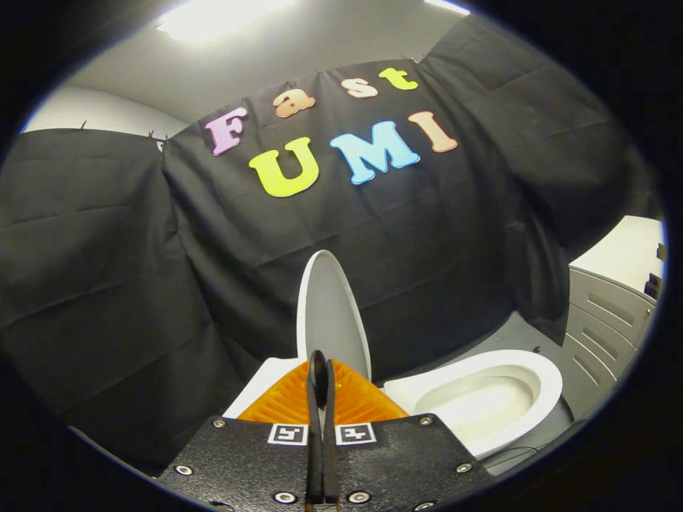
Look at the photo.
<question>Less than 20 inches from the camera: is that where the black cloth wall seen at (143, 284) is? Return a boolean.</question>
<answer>False</answer>
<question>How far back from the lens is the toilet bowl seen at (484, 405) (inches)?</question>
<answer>Approximately 12.2 inches</answer>
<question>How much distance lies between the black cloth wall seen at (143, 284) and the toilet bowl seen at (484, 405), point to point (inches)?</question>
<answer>Approximately 46.1 inches</answer>
